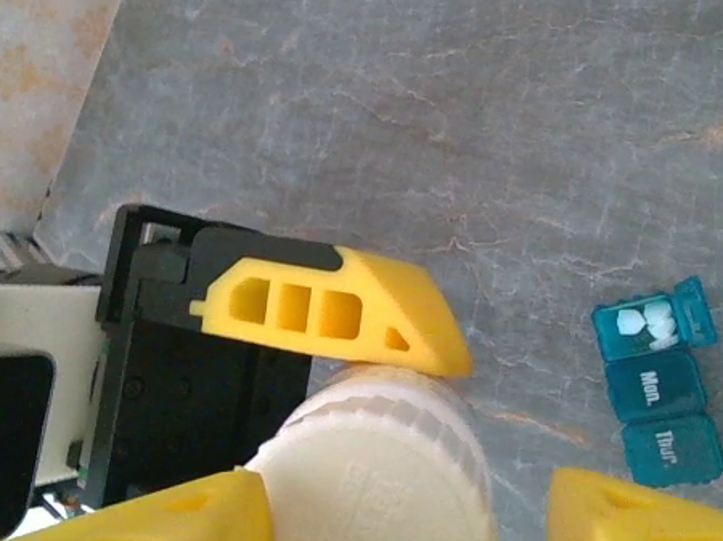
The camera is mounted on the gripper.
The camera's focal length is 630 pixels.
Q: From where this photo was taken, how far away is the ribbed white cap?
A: around 9.0 cm
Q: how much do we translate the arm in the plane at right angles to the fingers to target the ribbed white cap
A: left 0.4 cm, up 0.6 cm
